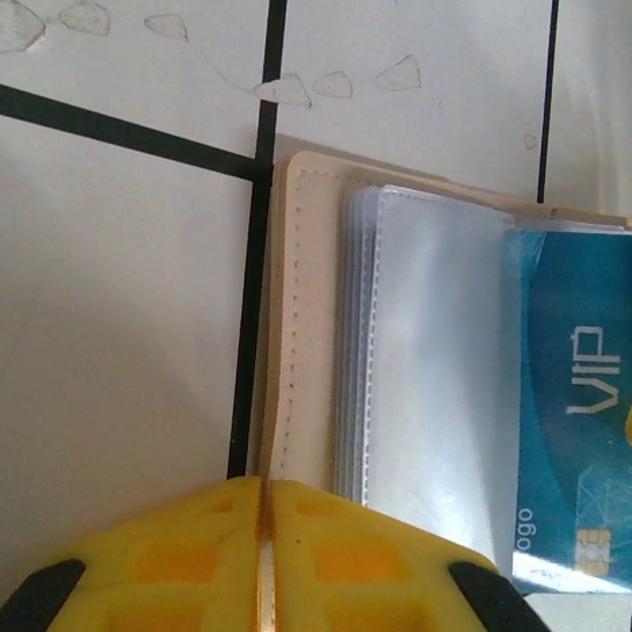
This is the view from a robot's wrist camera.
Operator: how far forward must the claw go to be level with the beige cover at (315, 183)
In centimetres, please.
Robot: 3.0 centimetres
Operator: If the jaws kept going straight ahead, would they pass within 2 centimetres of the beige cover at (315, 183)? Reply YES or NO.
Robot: NO
